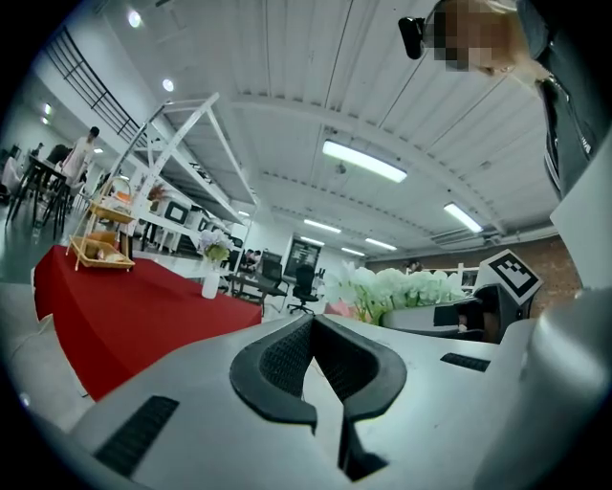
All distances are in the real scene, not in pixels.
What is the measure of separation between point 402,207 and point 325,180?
6.055 ft

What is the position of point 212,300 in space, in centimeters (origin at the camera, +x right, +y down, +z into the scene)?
(-42.0, 24.5, 53.7)

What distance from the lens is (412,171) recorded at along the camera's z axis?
1.908 m

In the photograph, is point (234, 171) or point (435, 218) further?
point (435, 218)

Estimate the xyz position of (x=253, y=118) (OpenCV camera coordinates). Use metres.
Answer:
(-0.856, -1.938, 1.725)

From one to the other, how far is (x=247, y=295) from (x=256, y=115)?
9.228ft

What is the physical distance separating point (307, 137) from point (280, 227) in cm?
362.1

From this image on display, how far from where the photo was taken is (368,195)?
299.8 centimetres

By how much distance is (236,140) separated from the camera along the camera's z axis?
1959 millimetres

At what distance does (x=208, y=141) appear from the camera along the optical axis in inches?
40.85

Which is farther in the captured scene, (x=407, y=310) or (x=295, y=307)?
(x=295, y=307)

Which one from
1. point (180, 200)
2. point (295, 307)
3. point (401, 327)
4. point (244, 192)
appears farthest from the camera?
point (295, 307)

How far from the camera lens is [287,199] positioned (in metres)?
4.201

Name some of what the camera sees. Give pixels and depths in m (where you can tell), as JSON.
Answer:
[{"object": "vase", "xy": [209, 282], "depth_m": 0.545}, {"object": "table", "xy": [123, 311]}]

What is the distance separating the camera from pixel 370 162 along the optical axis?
165.1cm

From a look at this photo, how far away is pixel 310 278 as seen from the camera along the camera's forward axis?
3441 millimetres

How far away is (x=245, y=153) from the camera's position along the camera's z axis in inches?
92.74

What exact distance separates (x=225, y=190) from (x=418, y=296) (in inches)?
108.00
